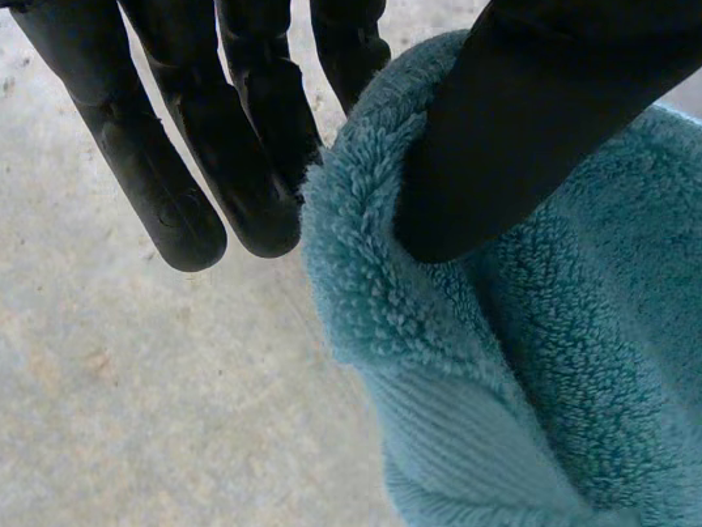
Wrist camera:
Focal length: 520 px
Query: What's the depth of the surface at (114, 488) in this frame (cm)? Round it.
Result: I'd say 58 centimetres.
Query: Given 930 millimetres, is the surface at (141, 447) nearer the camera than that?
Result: Yes.
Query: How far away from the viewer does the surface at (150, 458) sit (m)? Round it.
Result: Maybe 0.60 metres.
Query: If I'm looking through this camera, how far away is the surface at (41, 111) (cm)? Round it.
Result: Looks like 63 centimetres.
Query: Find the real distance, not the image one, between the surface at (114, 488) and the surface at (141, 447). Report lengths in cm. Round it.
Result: roughly 5 centimetres
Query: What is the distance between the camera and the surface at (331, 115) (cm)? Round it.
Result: Roughly 75 centimetres from the viewpoint.
